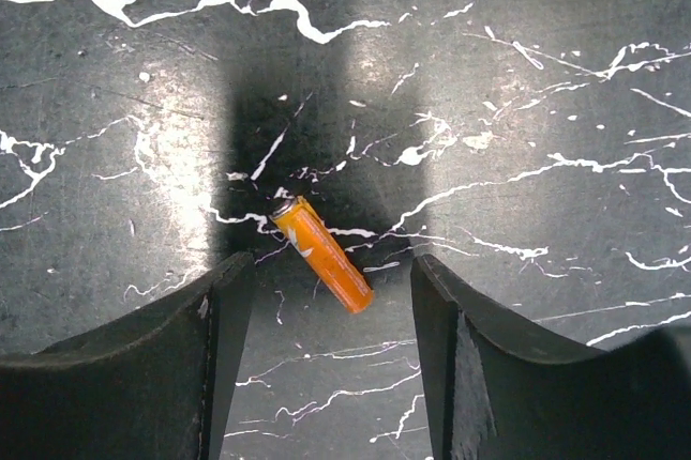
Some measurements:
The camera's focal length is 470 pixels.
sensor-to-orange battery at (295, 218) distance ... 0.14 metres
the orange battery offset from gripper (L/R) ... left: 0.01 metres
